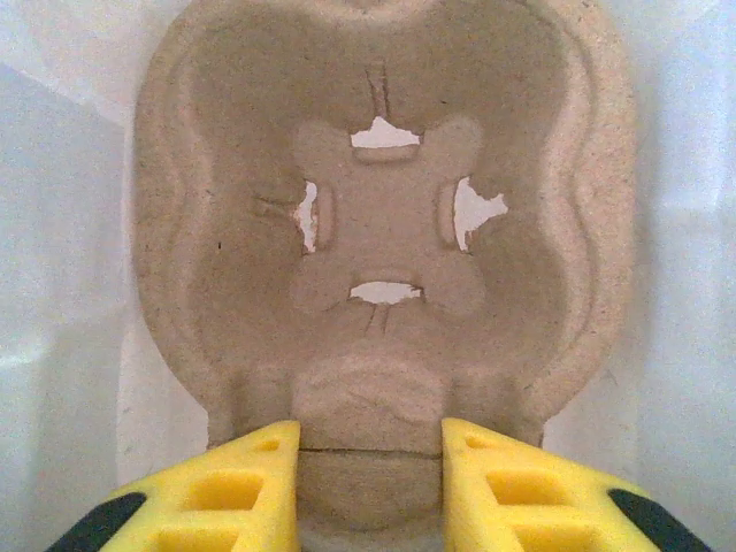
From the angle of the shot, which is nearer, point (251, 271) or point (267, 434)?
point (267, 434)

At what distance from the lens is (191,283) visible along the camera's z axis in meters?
0.09

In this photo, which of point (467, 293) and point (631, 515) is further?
point (467, 293)

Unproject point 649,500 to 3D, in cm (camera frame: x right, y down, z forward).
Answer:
(3.8, 3.1, 6.1)

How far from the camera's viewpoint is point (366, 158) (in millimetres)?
125

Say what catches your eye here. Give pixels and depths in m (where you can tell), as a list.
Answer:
- pulp tray (385, 220): 0.125 m
- bag (46, 230)

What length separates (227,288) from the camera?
0.10 meters

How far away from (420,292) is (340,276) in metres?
0.02

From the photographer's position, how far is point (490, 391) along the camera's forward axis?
0.288 feet

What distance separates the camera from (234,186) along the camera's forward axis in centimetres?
9.9

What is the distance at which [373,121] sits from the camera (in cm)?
12.2

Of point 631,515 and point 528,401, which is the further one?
point 528,401

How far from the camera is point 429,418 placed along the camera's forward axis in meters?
0.08

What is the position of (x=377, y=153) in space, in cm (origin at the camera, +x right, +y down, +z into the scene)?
(0.1, -3.3, 12.5)

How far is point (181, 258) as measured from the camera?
0.09 m

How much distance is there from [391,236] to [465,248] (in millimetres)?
20

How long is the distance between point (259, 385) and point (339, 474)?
0.077ft

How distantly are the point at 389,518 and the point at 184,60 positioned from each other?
0.10m
